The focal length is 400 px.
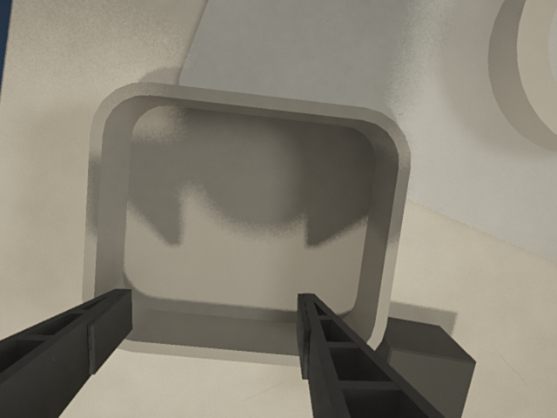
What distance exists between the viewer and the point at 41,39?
0.20 m

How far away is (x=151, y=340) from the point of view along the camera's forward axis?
18.3cm

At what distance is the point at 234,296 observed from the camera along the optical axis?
21.7 centimetres

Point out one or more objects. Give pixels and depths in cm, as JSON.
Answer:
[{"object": "tray", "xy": [241, 218], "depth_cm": 21.1}, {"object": "cube", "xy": [429, 363], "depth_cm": 18.6}]

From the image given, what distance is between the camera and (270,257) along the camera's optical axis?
21.5cm

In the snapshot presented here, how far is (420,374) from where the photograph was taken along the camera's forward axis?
0.19m

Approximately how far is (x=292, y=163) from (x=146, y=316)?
0.11m

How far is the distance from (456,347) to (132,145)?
194 mm

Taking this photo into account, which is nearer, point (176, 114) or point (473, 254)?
point (176, 114)

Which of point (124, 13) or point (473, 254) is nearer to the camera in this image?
point (124, 13)

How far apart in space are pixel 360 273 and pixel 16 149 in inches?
7.62

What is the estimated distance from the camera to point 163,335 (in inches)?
7.43

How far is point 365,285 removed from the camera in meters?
0.21

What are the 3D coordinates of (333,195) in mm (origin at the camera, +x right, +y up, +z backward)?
(29, 7, -211)

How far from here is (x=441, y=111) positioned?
0.21 meters

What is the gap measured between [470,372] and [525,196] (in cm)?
10.0

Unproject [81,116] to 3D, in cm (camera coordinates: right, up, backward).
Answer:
(-10.2, 4.8, -20.6)
